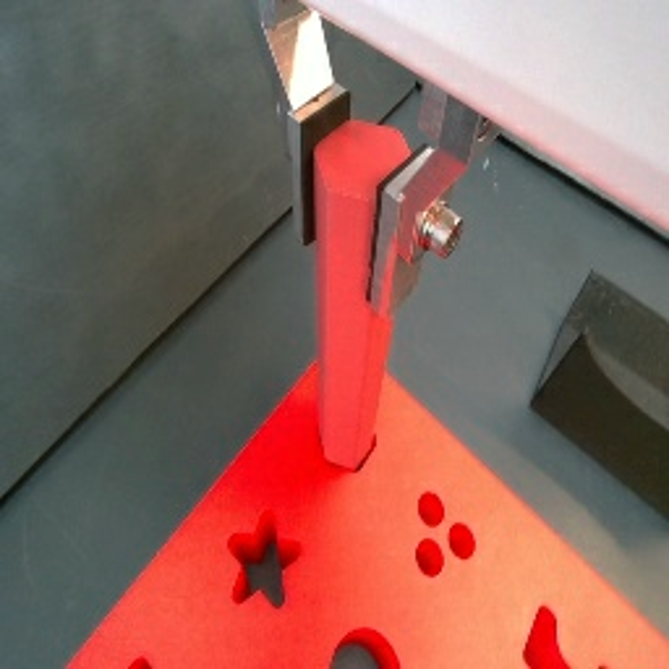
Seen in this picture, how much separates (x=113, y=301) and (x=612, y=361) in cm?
39.6

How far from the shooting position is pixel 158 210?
313mm

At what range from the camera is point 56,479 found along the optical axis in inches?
10.77

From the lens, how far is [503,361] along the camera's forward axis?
0.339 metres

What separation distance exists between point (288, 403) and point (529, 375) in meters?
0.207

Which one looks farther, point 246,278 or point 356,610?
point 246,278

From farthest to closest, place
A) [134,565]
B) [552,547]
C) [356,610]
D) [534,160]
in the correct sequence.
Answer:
[534,160] > [134,565] > [552,547] > [356,610]

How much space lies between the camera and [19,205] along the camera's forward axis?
257 millimetres

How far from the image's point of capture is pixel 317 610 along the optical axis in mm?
204

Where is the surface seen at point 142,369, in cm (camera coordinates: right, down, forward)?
(-14.2, 1.9, 31.5)

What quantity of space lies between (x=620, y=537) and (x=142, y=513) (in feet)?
1.064

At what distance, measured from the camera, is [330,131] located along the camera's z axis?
13.4cm

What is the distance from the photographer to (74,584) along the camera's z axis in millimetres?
246

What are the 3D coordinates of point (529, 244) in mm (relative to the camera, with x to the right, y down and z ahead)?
(202, -70, 405)

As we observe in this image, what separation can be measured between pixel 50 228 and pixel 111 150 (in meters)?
0.058

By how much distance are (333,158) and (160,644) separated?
184mm

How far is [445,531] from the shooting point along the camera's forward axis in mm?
225

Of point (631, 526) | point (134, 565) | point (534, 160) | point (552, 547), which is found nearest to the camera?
point (552, 547)

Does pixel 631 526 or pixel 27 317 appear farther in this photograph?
pixel 631 526

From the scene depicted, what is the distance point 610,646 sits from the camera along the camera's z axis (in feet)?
0.672

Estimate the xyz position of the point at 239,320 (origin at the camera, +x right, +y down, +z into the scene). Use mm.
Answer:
(-73, -11, 341)

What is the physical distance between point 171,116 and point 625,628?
14.98 inches

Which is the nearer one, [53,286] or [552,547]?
[552,547]
